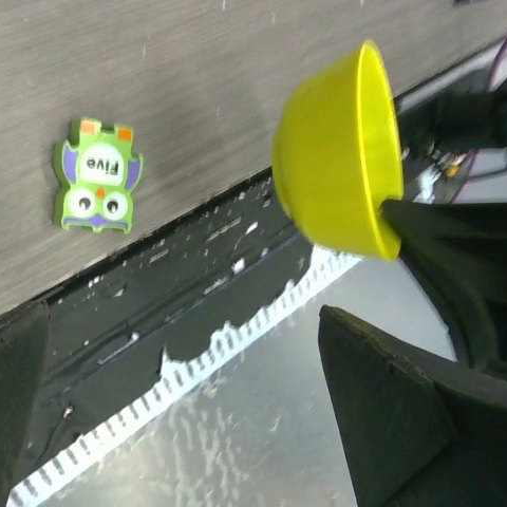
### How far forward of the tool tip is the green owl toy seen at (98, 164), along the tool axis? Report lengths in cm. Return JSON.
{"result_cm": 14.6}

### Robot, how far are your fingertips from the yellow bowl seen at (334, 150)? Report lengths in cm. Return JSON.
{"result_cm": 10.4}

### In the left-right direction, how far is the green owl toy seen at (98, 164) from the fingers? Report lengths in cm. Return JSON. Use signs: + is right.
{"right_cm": -5.5}

